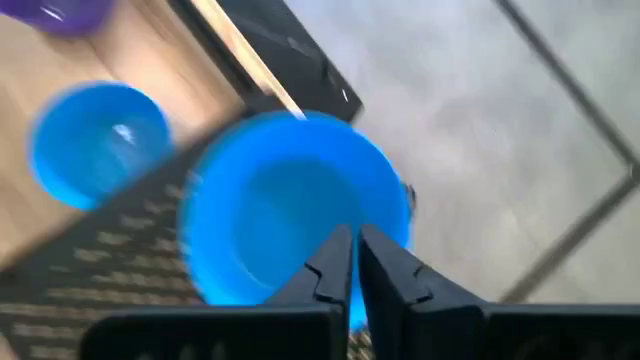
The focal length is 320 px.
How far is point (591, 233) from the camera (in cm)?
131.7
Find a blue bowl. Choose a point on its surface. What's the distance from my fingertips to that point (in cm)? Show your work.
Where the fingertips would meet: at (357, 235), depth: about 10.9 cm
Blue bowl: at (101, 140), depth: about 33.4 cm
Forward = object depth - fingertip depth = 33.4 - 10.9 = 22.5 cm
Right of the fingertips: about -24.4 cm
Down from the fingertips: about -6.0 cm
Distance = sqrt(forward^2 + right^2 + down^2) = sqrt(22.5^2 + (-24.4)^2 + (-6.0)^2) = 33.7 cm
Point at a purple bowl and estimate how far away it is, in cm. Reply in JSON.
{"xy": [61, 16], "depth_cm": 32.1}
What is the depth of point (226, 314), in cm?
3.4
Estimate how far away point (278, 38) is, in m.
0.733
